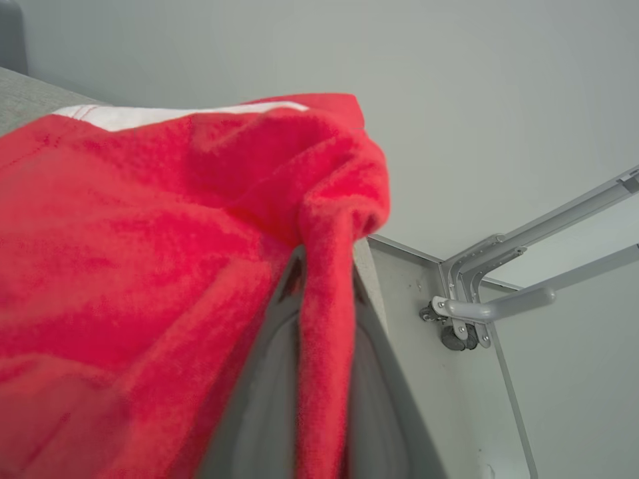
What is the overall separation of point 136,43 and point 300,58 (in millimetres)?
217

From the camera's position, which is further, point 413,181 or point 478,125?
point 413,181

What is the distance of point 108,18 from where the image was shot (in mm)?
392

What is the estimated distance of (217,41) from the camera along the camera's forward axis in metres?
0.423

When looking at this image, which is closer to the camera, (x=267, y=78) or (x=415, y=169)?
(x=267, y=78)

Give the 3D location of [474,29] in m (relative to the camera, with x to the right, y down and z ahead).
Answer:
(0.206, -0.280, 0.419)

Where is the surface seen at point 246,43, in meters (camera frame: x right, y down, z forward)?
(-0.097, -0.262, 0.427)

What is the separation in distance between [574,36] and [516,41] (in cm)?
8.0

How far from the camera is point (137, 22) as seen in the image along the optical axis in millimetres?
397

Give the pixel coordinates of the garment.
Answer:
[99, 267]

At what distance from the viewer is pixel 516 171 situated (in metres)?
0.640

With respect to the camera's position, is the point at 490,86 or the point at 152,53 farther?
the point at 490,86

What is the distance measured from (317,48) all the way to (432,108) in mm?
212

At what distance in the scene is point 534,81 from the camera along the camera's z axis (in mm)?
483

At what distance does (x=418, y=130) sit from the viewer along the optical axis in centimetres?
55.8

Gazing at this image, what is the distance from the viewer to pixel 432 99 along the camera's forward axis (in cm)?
50.8

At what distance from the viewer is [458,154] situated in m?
0.604

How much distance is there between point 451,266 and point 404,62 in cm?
50.5
